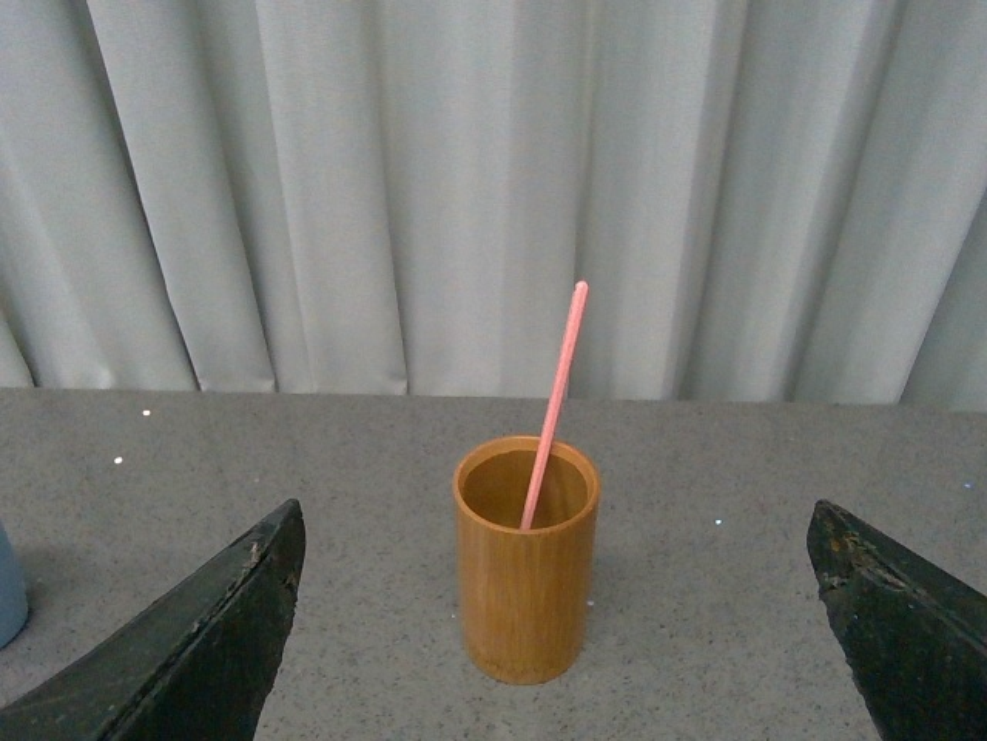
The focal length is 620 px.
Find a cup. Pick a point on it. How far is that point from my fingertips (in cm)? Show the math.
Where the fingertips would meet: pixel (542, 516), depth ≈ 10.0 cm
Cup: pixel (522, 578), depth ≈ 32.5 cm
Ahead = object depth - fingertip depth = 32.5 - 10.0 = 22.5 cm
Right of the fingertips ≈ 0.7 cm
Down from the fingertips ≈ 8.4 cm
Straight-line distance = √(ahead² + right² + down²) = √(22.5² + 0.7² + 8.4²) = 24.0 cm
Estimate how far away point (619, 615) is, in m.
0.416
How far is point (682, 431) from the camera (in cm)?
59.8
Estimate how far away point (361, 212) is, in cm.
54.7
